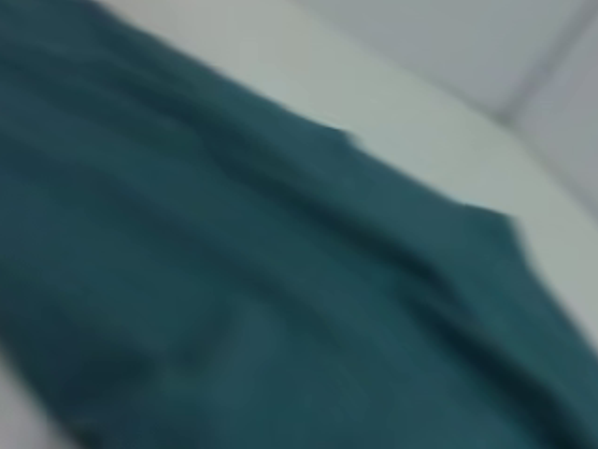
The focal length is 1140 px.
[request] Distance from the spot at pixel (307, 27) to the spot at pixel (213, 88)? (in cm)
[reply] 38.4 centimetres
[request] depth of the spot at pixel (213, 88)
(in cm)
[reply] 64.0 centimetres
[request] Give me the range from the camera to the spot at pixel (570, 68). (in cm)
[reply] 120.5 centimetres
